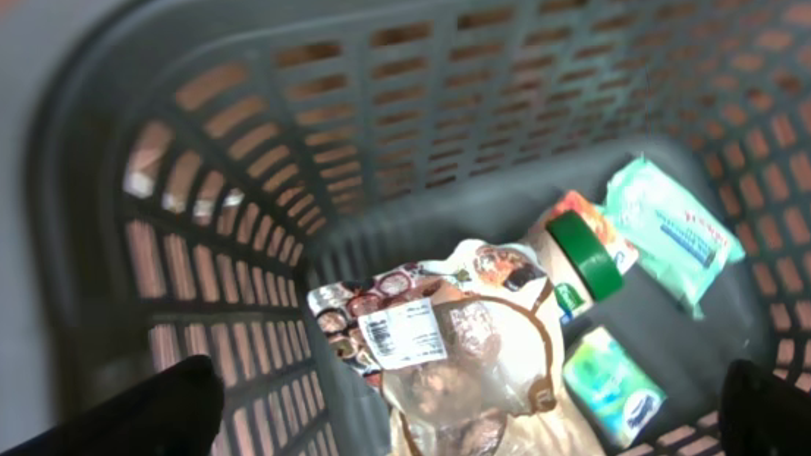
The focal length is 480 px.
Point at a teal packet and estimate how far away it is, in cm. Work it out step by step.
Position in the image: (657, 214)
Endpoints: (613, 179), (714, 276)
Span in the image = sqrt((714 - 613)^2 + (276 - 179)^2) = 140 px
Physical span ≈ 11.3 cm
Depth = focal length * physical span / span in the image = 480 * 11.3 / 140 = 38.7 cm
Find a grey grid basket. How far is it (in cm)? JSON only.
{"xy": [289, 91], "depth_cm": 19.8}
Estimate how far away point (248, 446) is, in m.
0.19
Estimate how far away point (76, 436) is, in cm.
6.4
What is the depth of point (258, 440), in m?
0.20
